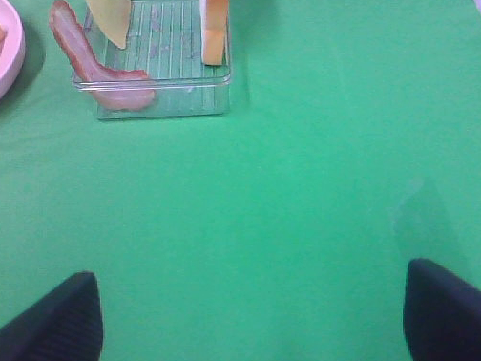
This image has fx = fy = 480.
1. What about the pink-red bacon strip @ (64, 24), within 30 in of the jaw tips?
yes
